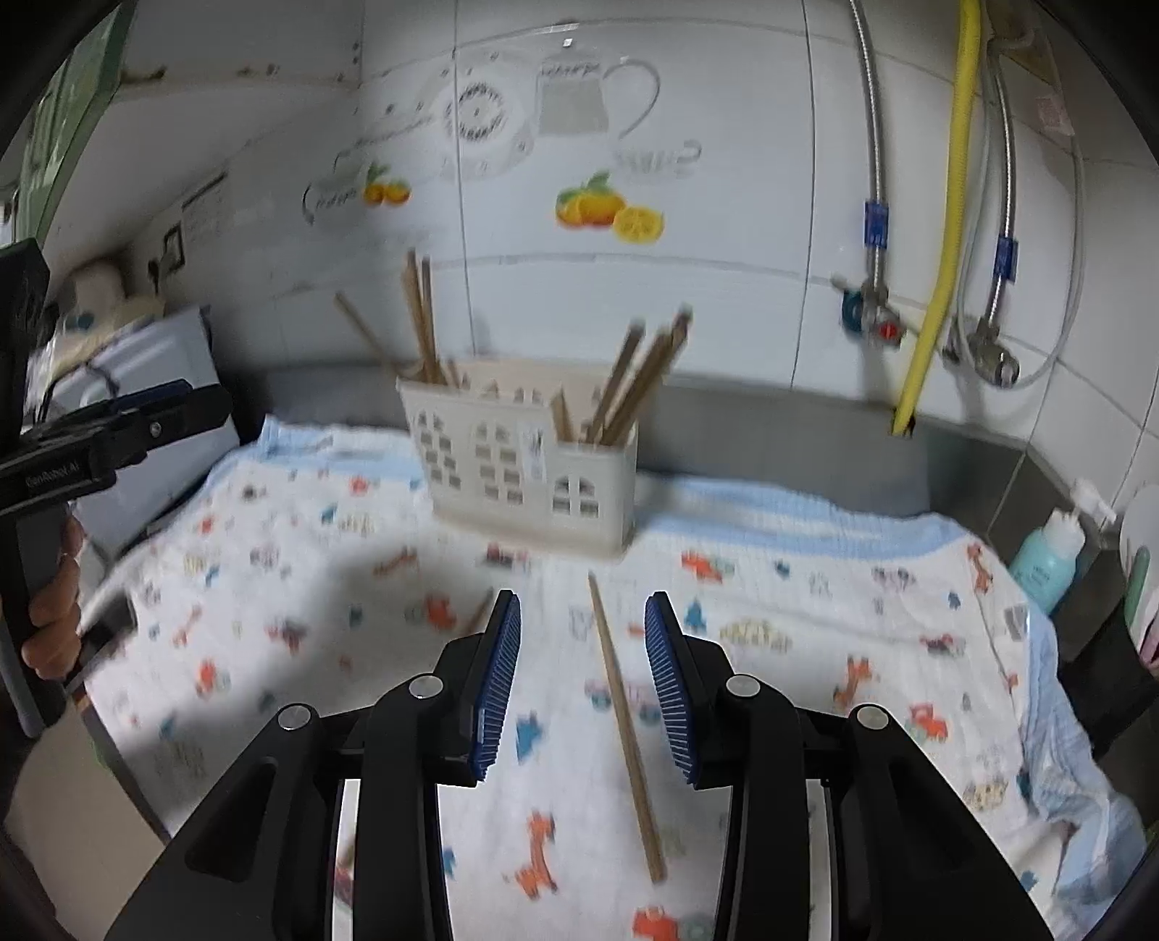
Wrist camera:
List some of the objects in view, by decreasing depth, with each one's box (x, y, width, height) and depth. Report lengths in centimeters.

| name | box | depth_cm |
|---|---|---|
| wooden chopstick | [550, 389, 26, 53] | 37.2 |
| white plastic basket | [398, 359, 239, 195] | 34.1 |
| metal valve | [831, 276, 74, 72] | 28.8 |
| wooden chopstick | [598, 329, 73, 117] | 21.2 |
| wooden chopstick | [588, 572, 78, 312] | 18.7 |

